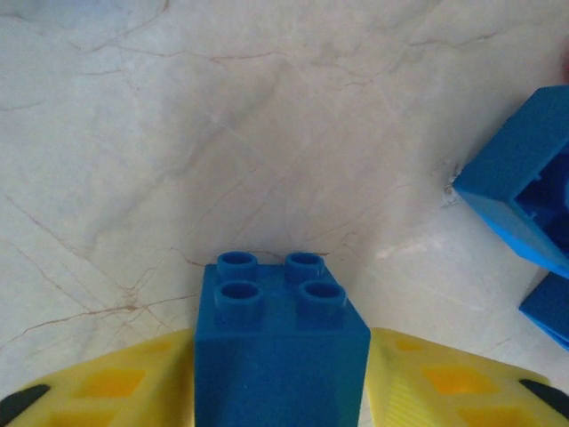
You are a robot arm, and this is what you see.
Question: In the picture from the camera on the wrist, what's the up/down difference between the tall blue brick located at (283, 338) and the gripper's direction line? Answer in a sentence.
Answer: According to the wrist camera, the tall blue brick located at (283, 338) sits relative to the claw's center line at 0.022 m up.

